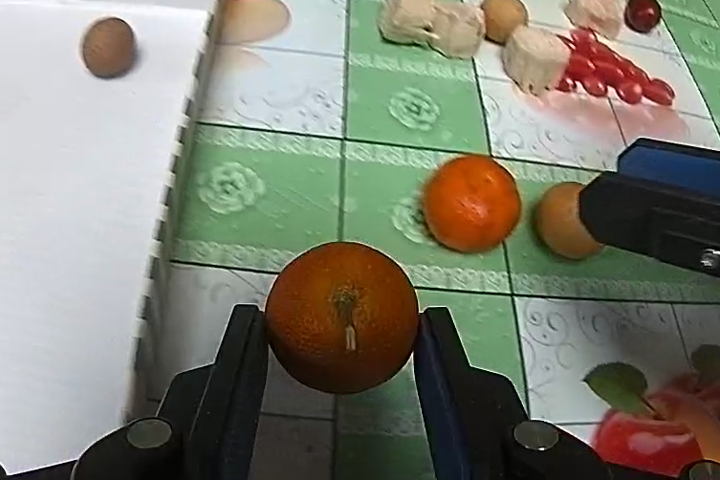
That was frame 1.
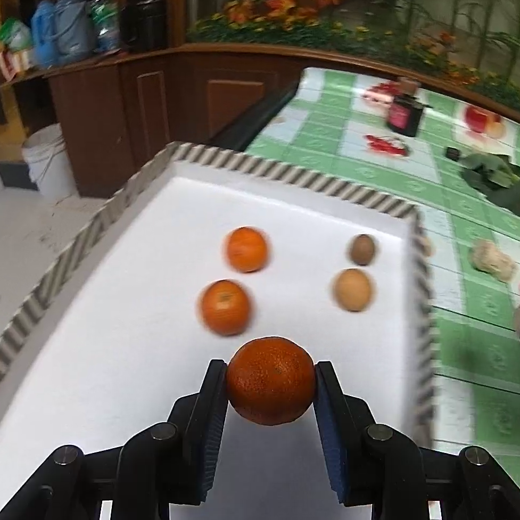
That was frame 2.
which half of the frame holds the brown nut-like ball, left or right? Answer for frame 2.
right
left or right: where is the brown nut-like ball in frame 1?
left
